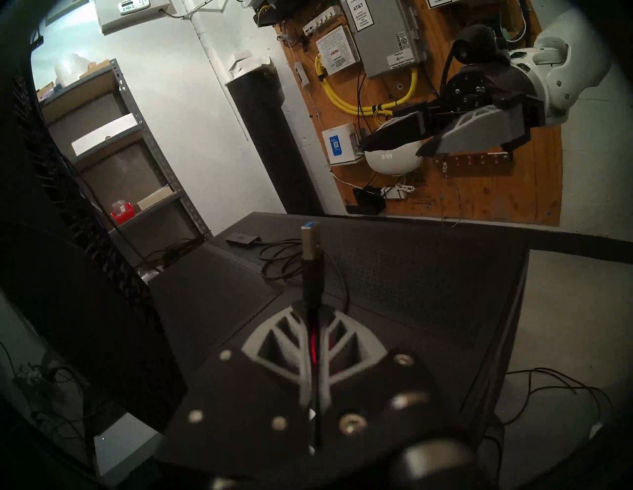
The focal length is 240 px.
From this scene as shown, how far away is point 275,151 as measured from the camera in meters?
1.632

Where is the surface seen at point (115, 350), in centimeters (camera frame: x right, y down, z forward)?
(-30.7, 16.6, 31.6)

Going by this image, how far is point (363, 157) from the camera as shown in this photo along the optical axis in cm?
133.7

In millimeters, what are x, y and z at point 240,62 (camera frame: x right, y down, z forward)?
(-458, -1115, 1341)

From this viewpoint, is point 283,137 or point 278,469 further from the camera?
point 283,137

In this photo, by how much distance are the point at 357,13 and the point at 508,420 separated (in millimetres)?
1405

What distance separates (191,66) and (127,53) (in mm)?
427

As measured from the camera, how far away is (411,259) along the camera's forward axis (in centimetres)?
27.0

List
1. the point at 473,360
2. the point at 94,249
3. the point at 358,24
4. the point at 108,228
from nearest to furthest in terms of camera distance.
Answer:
the point at 473,360, the point at 94,249, the point at 358,24, the point at 108,228

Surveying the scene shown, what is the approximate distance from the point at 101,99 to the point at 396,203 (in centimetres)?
184.2

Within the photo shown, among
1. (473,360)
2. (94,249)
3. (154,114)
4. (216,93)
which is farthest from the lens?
(216,93)

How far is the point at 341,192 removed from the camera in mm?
1693

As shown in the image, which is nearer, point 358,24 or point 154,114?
point 358,24

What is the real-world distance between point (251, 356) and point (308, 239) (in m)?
0.055

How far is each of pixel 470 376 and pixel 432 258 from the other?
136 millimetres

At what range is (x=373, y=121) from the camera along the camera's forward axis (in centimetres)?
117.5

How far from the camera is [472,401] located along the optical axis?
0.131 m

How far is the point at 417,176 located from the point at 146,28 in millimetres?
1924

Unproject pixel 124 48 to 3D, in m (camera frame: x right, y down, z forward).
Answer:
(-1.179, -1.209, 1.117)

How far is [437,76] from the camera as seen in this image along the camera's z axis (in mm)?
847

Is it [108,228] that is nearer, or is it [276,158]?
[108,228]

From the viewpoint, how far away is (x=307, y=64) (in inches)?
47.07

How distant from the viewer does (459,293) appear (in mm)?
205
